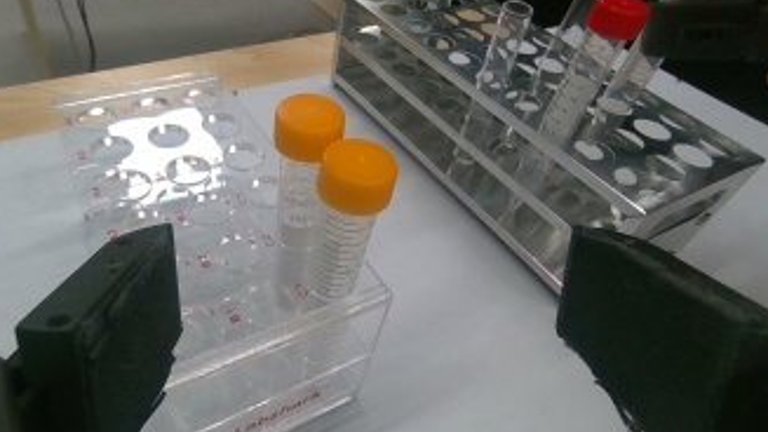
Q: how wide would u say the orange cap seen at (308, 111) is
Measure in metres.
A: 0.020
